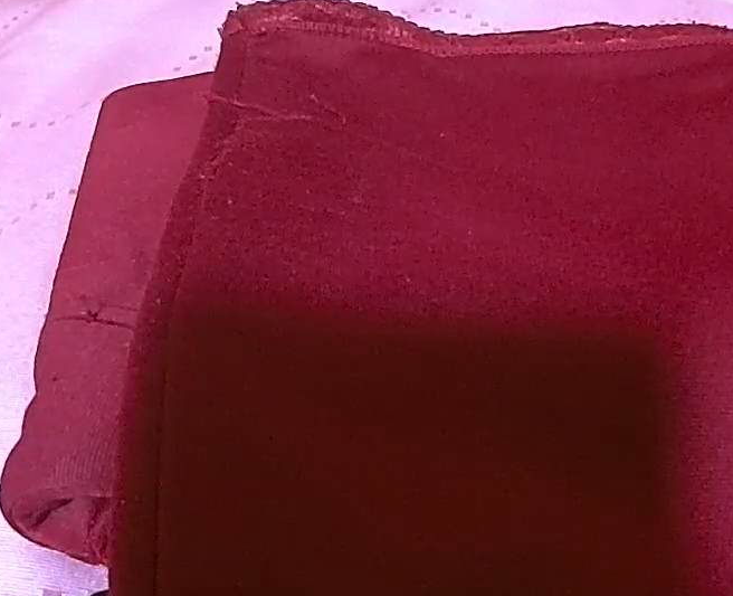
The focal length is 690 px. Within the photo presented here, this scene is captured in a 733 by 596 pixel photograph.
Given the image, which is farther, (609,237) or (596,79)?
(596,79)

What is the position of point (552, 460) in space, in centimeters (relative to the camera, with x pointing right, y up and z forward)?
(2.9, -2.5, 10.3)

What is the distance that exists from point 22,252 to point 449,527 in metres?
0.14

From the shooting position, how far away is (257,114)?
163 millimetres

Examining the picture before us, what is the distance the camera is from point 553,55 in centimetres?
17.7

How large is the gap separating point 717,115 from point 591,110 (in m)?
0.04

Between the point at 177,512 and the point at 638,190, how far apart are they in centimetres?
11.5

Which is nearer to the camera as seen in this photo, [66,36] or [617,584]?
[617,584]

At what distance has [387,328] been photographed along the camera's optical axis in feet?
0.39

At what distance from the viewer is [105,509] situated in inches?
4.24

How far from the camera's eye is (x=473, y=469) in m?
0.10

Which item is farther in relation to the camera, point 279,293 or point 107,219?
point 107,219

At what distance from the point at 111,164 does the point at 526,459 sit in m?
0.14

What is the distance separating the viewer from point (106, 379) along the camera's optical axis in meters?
0.13

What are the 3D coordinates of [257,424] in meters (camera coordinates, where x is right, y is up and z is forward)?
(-0.017, -0.019, 0.106)

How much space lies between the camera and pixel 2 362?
143mm

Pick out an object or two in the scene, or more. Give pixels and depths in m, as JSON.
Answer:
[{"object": "dark red garment", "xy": [568, 313], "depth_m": 0.123}]

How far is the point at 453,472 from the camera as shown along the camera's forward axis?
10.1 centimetres
